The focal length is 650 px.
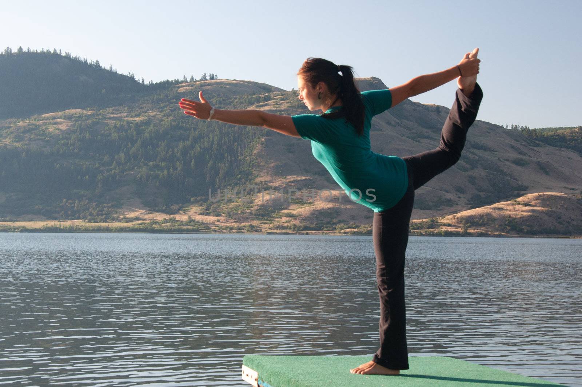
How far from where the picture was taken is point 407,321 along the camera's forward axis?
25500mm

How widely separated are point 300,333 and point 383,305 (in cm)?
1589

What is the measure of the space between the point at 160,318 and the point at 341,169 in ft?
69.1

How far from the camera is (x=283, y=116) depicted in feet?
16.9

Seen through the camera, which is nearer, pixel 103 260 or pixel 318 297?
pixel 318 297

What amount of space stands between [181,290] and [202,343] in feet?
56.1

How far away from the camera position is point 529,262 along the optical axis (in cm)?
7119

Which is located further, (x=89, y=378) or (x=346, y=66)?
(x=89, y=378)

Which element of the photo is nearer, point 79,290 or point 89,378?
point 89,378

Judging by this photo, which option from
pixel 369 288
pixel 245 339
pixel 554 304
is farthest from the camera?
pixel 369 288

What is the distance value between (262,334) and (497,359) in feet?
24.9

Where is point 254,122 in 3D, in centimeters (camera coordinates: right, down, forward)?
(-30, -59, 539)

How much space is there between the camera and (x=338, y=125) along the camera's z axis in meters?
5.47

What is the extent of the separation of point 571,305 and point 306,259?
39.1m

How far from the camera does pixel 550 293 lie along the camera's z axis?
38.4 m

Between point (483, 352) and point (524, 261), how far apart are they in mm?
57151

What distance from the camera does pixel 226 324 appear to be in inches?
942

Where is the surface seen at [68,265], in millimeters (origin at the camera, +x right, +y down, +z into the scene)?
(-19289, 6224, 56281)

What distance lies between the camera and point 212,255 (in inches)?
2995

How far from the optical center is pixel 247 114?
17.5 feet

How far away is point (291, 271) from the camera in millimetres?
51781

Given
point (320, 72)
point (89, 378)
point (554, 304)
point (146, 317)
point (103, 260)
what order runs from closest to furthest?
point (320, 72) → point (89, 378) → point (146, 317) → point (554, 304) → point (103, 260)

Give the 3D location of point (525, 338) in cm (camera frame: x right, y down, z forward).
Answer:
(790, 490, 2186)
